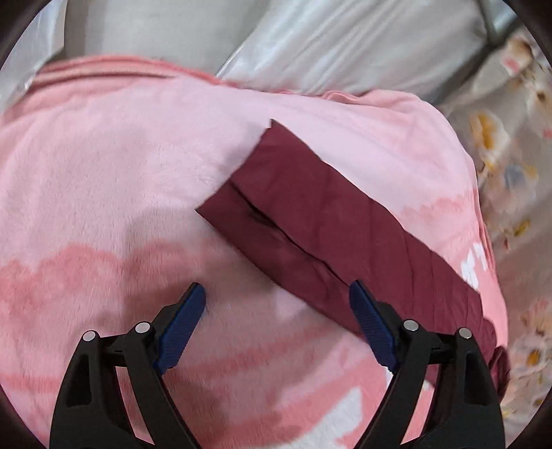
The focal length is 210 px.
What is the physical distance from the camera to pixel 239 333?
0.109 meters

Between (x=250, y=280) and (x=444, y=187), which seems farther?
(x=444, y=187)

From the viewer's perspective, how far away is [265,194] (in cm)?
13.8

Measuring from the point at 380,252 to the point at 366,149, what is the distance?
158 millimetres

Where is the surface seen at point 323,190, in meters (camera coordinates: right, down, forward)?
(0.037, -0.026, 0.163)

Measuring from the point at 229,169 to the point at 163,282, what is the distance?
9.4 cm

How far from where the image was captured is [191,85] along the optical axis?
184 millimetres

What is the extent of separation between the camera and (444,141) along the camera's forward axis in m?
0.326

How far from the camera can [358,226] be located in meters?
0.170

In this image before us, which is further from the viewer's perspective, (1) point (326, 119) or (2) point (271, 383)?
(1) point (326, 119)

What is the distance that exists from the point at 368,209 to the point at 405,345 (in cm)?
14.5

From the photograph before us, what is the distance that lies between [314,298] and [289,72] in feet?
0.916

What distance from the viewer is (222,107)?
0.608ft

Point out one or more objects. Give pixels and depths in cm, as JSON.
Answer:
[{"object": "blanket", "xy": [104, 173], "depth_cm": 11.1}]

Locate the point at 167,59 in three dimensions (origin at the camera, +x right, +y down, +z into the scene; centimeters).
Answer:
(-12.5, -18.9, 16.6)

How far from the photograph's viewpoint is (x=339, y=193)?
17.4cm

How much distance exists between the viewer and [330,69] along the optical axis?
0.253 m
